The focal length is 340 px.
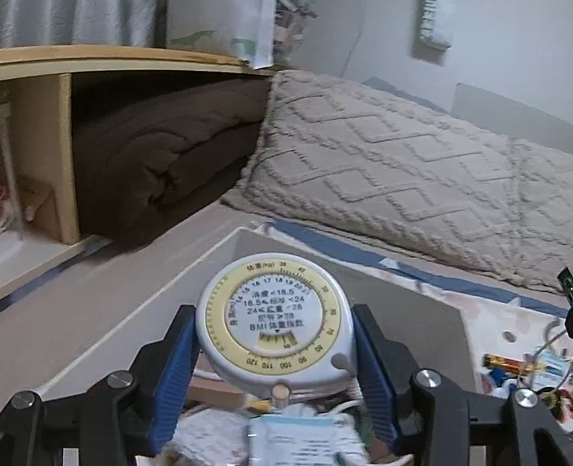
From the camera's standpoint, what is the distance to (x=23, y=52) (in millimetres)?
261

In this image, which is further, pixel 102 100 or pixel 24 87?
pixel 102 100

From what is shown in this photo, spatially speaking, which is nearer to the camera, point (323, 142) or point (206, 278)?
point (206, 278)

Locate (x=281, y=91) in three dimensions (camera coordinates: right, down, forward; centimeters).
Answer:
(-1.0, -34.0, 78.1)

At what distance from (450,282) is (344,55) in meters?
0.948

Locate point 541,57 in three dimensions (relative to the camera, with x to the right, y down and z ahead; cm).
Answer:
(94.6, -62.8, 87.7)

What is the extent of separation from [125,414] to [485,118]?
4.358ft

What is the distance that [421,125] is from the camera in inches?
29.20

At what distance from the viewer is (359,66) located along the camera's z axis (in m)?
1.146

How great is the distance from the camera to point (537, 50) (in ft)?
2.864

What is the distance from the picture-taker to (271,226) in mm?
635

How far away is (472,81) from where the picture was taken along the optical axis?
1021mm

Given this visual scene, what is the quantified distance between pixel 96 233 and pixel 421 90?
1131mm

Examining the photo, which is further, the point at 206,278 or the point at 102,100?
the point at 102,100

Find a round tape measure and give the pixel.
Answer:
(274, 329)

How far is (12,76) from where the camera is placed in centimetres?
26.2

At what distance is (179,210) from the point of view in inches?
23.08

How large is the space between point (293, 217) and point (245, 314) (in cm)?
61.3
